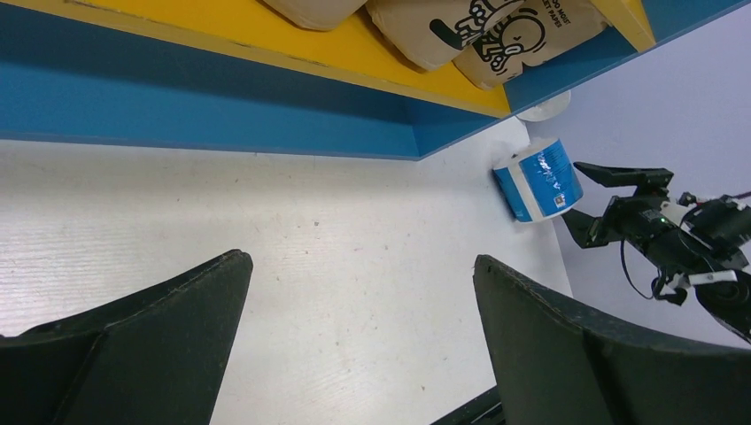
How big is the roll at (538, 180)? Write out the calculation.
Real size: about 11.2 cm
Edges: (523, 150), (555, 215)
Size in pixels = sqrt((555 - 523)^2 + (215 - 150)^2) = 72 px
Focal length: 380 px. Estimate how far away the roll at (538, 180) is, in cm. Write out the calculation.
Distance = focal length * real size / size in pixels = 380 * 11.2 / 72 = 59.1 cm
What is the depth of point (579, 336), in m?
0.074
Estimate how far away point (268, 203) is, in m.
0.345
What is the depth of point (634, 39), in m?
0.293
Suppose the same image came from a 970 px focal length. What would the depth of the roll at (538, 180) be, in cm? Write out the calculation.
Distance = focal length * real size / size in pixels = 970 * 11.2 / 72 = 150.9 cm
